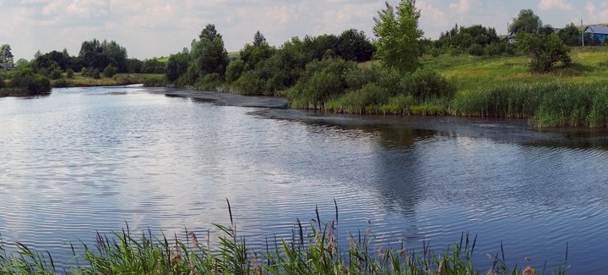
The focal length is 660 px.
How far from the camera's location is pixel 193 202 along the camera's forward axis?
14.6 meters

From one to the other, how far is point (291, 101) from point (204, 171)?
30.7 metres

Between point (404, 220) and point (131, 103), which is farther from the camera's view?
point (131, 103)

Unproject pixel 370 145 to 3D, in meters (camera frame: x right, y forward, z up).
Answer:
(2.41, 24.99, -0.30)

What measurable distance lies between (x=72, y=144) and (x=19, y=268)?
2163 cm

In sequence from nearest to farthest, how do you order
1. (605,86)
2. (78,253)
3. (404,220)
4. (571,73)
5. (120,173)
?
(78,253) → (404,220) → (120,173) → (605,86) → (571,73)

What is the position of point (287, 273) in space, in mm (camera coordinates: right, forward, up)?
(-162, 6115, -1235)

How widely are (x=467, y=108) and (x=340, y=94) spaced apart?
11029mm

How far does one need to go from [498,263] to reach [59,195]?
10.4m

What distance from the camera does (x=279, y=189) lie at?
1599 centimetres

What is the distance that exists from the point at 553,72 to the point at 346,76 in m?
15.0

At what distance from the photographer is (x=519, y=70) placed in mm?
51007

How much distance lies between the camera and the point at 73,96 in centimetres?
7753

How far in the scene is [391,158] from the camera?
850 inches

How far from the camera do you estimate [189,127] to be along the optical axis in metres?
34.6

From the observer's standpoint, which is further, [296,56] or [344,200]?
[296,56]

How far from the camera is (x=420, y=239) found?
11559mm

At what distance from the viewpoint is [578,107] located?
98.8 ft

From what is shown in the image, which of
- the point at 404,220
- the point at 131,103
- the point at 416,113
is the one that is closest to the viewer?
the point at 404,220

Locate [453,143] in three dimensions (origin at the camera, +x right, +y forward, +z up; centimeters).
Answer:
(549, 2528, -20)

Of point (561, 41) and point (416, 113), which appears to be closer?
point (416, 113)

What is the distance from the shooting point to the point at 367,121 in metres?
35.6

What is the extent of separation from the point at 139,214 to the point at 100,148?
42.4 ft
